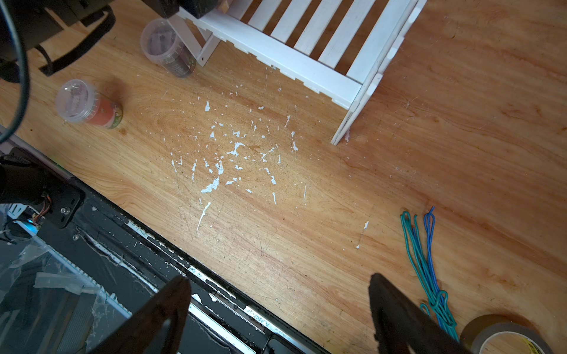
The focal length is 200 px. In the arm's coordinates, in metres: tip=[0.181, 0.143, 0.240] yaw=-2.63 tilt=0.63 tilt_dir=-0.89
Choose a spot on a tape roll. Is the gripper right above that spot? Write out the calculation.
Tape roll: at (487, 326)
Going straight down, the gripper lands at: (296, 230)
Error right in the image ≈ 0.247 m
Error up in the image ≈ -0.106 m
Image right, in the arm's axes = (cos(yaw), sin(yaw)) = (cos(-2.63), sin(-2.63)) = (-0.872, -0.490)
Image up, in the arm's axes = (-sin(yaw), cos(yaw)) = (0.490, -0.872)
Move = error right · image right + error up · image up = 0.247 · (-0.872, -0.490) + (-0.106) · (0.490, -0.872) = (-0.267, -0.029) m
Target = tip + move = (0.181, 0.143) + (-0.267, -0.029) = (-0.086, 0.114) m
Length of the move = √((-0.267)² + (-0.029)²) = 0.269 m
Lined up (within 0.02 m)? 0.269 ≥ 0.02, so no
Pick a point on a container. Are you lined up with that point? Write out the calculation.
Container: at (164, 48)
Going straight down, the gripper lands at: (296, 230)
Error right in the image ≈ -0.213 m
Error up in the image ≈ 0.276 m
Image right, in the arm's axes = (cos(yaw), sin(yaw)) = (cos(-2.63), sin(-2.63)) = (-0.872, -0.490)
Image up, in the arm's axes = (-sin(yaw), cos(yaw)) = (0.490, -0.872)
Move = error right · image right + error up · image up = -0.213 · (-0.872, -0.490) + 0.276 · (0.490, -0.872) = (0.321, -0.136) m
Target = tip + move = (0.181, 0.143) + (0.321, -0.136) = (0.502, 0.007) m
Length of the move = √(0.321² + (-0.136)²) = 0.349 m
Lined up (within 0.02 m)? 0.349 ≥ 0.02, so no
